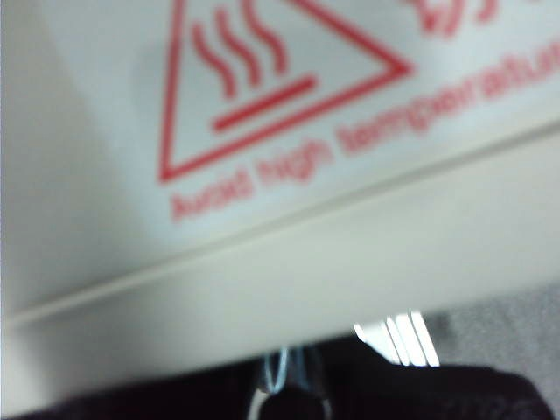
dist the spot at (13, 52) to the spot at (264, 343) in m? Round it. 0.10
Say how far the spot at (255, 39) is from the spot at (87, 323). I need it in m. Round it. 0.08
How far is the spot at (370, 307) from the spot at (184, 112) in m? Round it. 0.06
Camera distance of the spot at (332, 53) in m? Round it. 0.09
